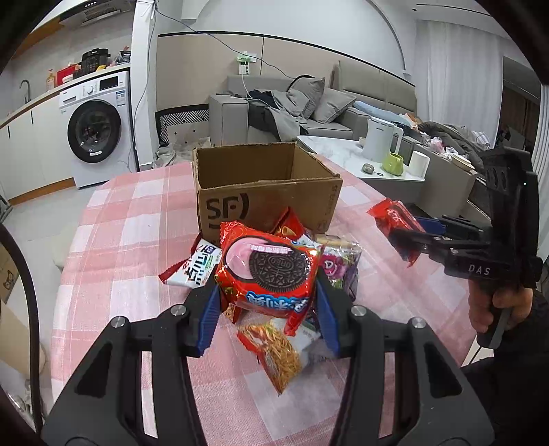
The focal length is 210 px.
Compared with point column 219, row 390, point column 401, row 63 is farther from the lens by 211 centimetres.
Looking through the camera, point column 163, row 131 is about 187 centimetres away.
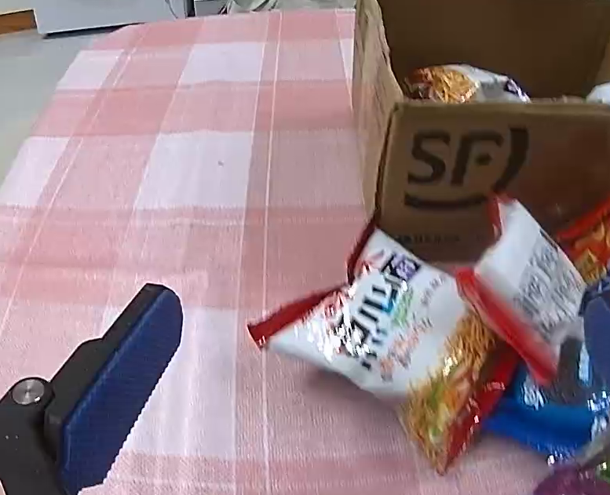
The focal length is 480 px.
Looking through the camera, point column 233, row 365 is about 24 centimetres away.
